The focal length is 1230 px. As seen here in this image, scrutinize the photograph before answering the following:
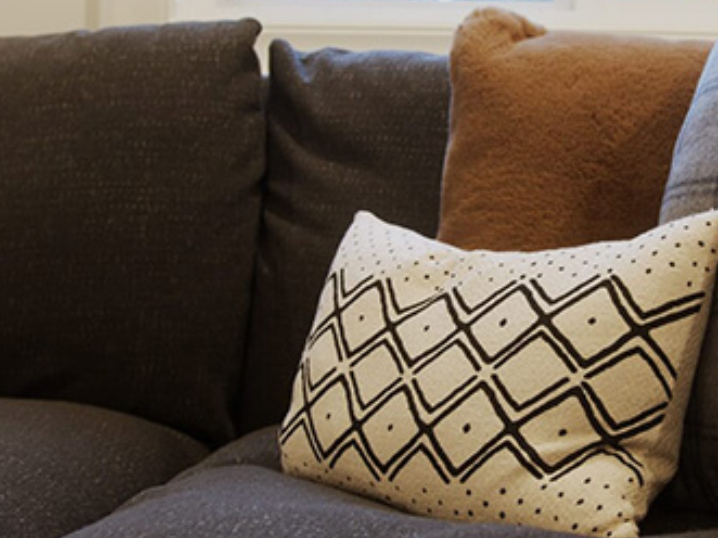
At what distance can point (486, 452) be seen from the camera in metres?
0.98

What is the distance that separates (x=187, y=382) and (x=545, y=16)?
899 millimetres

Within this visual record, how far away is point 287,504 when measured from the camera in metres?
0.97

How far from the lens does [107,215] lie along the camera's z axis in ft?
4.98

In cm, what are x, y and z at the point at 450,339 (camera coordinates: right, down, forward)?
(8, 6, 103)

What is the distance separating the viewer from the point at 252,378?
1.51 m

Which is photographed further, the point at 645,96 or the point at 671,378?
the point at 645,96

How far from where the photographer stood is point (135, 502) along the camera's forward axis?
1.14 m

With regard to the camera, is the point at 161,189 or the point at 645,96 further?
the point at 161,189

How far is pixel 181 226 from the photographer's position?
4.93ft

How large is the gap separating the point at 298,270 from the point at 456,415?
53 cm

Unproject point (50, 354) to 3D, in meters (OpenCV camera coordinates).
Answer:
(-0.36, 0.10, 1.51)

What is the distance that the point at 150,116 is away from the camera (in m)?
1.52

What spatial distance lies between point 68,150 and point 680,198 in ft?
2.64

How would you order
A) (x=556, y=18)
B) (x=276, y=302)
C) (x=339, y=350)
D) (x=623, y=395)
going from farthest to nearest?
(x=556, y=18) > (x=276, y=302) > (x=339, y=350) > (x=623, y=395)

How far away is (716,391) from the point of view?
94 cm

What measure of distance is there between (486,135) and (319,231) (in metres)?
0.28

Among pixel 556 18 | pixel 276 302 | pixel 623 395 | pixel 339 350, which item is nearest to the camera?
pixel 623 395

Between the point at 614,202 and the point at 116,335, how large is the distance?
2.02ft

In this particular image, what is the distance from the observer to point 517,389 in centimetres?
97

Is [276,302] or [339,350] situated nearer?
[339,350]

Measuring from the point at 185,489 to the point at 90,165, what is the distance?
0.55m

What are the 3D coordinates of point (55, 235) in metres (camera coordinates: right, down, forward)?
(-0.36, -0.04, 1.52)
